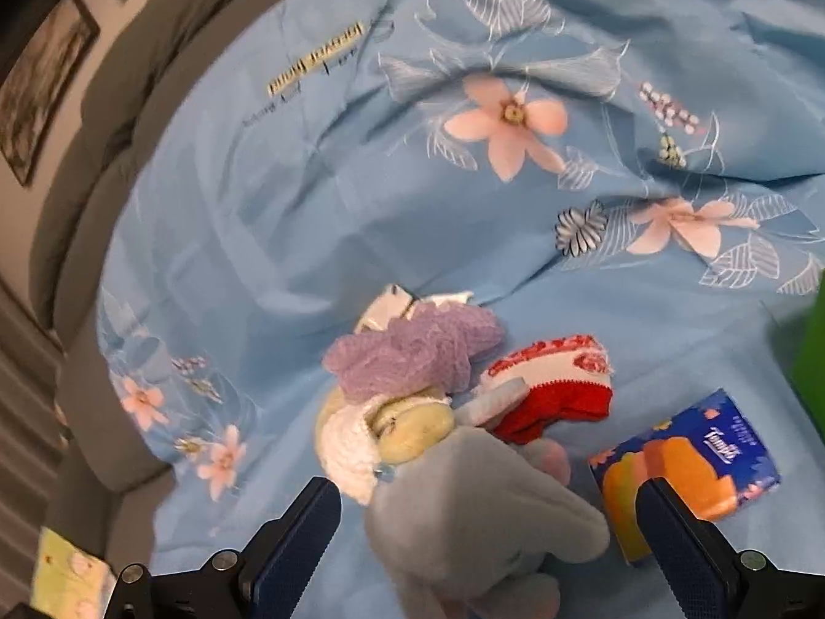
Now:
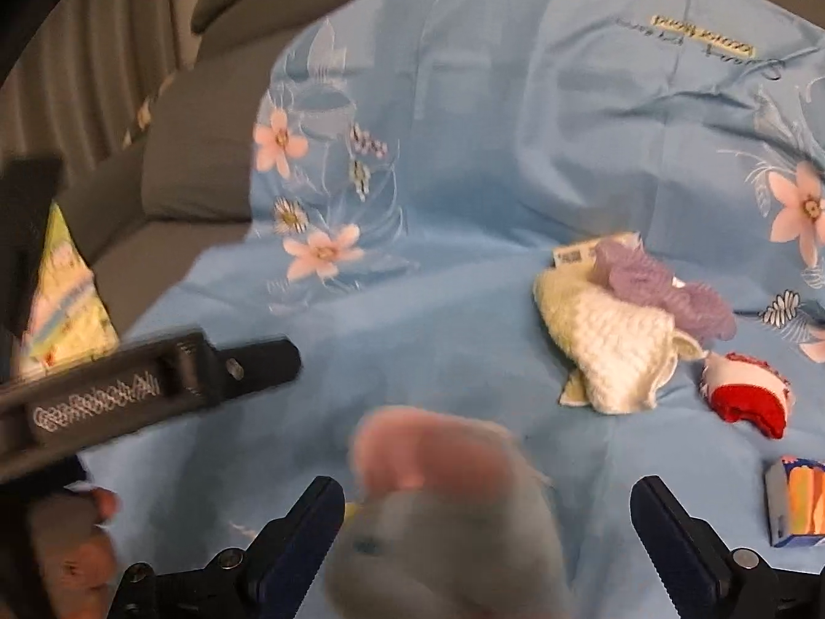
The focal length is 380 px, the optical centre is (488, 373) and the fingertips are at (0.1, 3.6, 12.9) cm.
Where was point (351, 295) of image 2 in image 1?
[244, 492]
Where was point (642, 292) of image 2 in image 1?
[357, 390]
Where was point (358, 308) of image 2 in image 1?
[252, 500]
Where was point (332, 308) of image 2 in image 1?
[237, 511]
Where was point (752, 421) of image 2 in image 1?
[563, 419]
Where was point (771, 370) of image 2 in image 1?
[549, 348]
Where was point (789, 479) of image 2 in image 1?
[604, 488]
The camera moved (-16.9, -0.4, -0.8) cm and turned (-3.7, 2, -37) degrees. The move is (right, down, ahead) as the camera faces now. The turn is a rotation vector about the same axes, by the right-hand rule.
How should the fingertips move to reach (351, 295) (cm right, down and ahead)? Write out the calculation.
Match in image 1: (244, 492)
Lens distortion: too large to triangulate
Estimated depth ≈ 31.7 cm
Right of the camera ≈ -12.2 cm
Down from the camera ≈ -6.9 cm
From the fingertips = (right, down, depth) − fingertips = (-12.2, -6.9, 31.7) − (0.1, 3.6, 12.9) = (-12.3, -10.5, 18.8) cm
Between the fingers? no
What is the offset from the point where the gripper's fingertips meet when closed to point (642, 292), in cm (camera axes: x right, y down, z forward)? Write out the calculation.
Match in image 1: (357, 390)
Lens distortion: small
With the camera's turn undone = (357, 390) rotated by (3.7, -2, 37) degrees = (366, 279)
Shift in x = 366 − 642 = -276 px
Pixels from centre = 366 − 488 = -122 px
Depth = (focal length × move right − pixels from centre × move ahead) / shift = (380 × (-16.9) − (-122) × (-0.8)) / (-276) = (-6422 − 97.6) / (-276) = -6519.6 / (-276) = 23.6 cm
Right of the camera ≈ 10.3 cm
Down from the camera ≈ -5.4 cm
From the fingertips = (right, down, depth) − fingertips = (10.3, -5.4, 23.6) − (0.1, 3.6, 12.9) = (10.2, -9.0, 10.7) cm
Between the fingers? no
